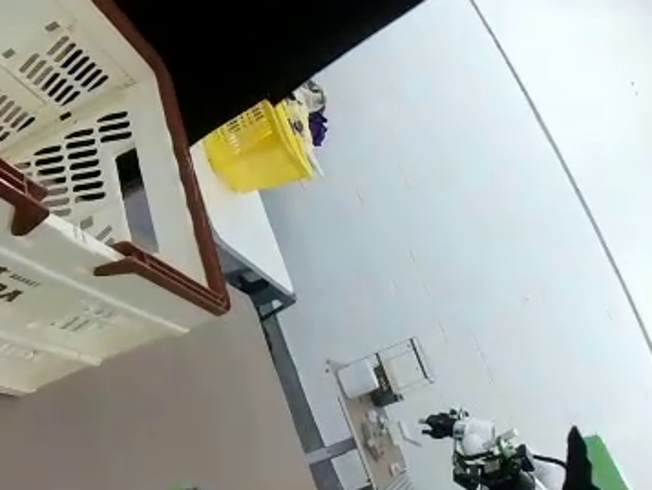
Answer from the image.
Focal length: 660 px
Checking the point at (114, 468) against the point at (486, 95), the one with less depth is the point at (114, 468).
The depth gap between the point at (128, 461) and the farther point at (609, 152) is 3.74 metres.
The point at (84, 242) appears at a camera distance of 0.33 metres.
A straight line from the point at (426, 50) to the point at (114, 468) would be 4.79 metres long.
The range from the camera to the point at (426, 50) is 4.96 metres.
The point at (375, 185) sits 4.83 metres from the camera.
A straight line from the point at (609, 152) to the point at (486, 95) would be 0.99 metres long.
